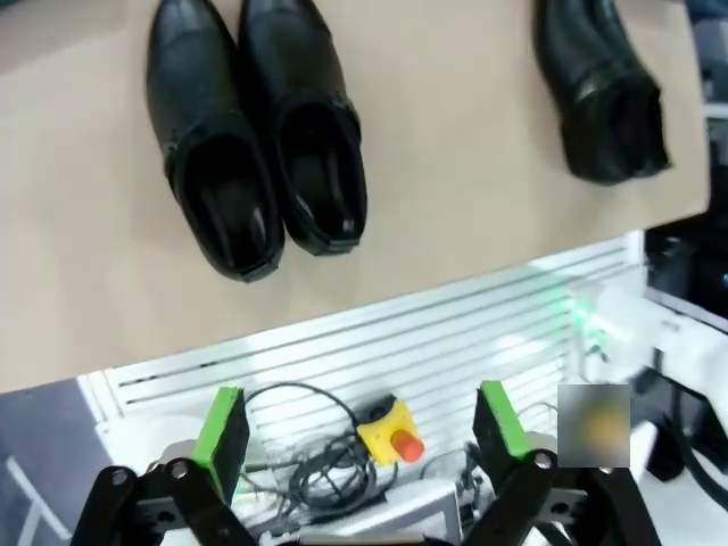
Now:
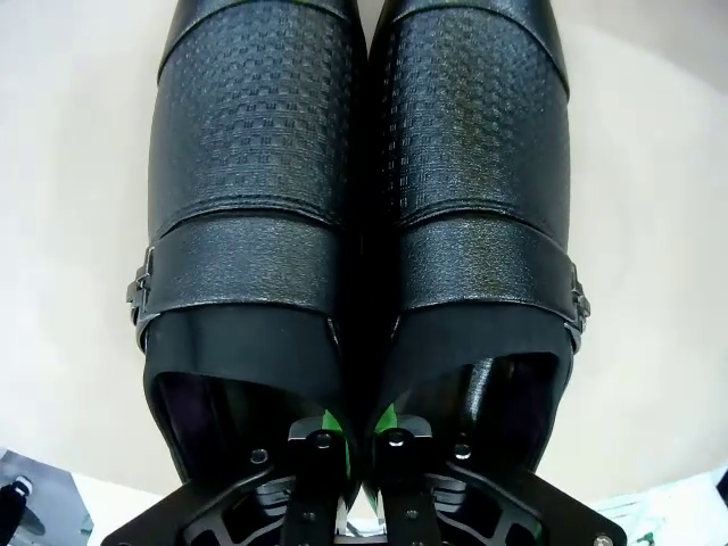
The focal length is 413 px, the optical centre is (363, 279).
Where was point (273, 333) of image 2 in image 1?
[227, 122]
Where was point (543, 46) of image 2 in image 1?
[307, 14]
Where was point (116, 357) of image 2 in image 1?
[141, 242]
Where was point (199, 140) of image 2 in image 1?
[182, 84]
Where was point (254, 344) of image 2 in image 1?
[222, 126]
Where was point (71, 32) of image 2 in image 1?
[82, 71]
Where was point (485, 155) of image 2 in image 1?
[288, 59]
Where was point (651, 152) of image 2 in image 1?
[399, 42]
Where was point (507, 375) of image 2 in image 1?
[324, 132]
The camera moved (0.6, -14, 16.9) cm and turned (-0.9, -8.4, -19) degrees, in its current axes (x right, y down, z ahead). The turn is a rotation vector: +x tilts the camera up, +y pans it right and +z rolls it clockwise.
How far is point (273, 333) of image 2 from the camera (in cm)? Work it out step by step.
Same point in image 1: (227, 122)
Lens distortion: too large to triangulate
Estimated depth: about 9.3 cm
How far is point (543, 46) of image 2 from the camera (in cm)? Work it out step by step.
Same point in image 1: (307, 14)
Lens distortion: too large to triangulate
Estimated depth: about 12.4 cm
